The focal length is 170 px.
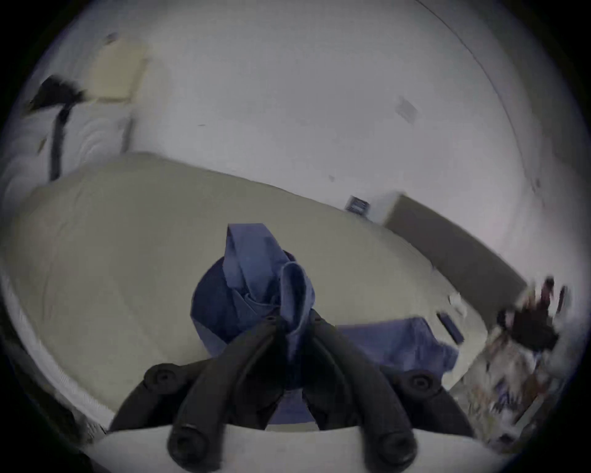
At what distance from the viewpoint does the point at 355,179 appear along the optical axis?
120.5 centimetres

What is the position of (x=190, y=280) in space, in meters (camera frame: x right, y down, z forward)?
(-0.189, 0.078, 0.272)

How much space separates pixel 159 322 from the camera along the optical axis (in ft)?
0.60

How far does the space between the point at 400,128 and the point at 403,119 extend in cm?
9.2

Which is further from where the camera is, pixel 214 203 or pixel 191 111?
pixel 191 111

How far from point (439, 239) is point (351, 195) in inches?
27.80

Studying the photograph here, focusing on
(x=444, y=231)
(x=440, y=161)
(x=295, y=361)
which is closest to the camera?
(x=295, y=361)

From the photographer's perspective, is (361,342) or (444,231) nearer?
(361,342)

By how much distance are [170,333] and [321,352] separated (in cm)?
23.2

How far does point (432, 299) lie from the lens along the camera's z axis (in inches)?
20.19

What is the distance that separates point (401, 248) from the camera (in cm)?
89.7

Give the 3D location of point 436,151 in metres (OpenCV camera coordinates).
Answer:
(1.273, -0.781, 1.121)

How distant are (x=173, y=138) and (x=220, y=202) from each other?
2.764 feet

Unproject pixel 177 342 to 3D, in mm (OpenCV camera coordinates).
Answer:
(-160, 143, 173)

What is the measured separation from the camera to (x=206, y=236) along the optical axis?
0.40m

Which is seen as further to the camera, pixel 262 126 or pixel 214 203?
pixel 262 126

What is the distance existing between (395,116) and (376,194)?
25.84 inches

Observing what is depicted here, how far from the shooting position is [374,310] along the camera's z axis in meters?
0.38

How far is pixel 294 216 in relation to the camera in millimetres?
750

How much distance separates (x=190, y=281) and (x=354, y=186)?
1.23 metres

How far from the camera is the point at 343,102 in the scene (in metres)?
0.92

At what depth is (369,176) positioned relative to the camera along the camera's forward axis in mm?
1199

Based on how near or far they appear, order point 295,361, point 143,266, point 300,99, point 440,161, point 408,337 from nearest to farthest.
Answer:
1. point 295,361
2. point 143,266
3. point 408,337
4. point 300,99
5. point 440,161
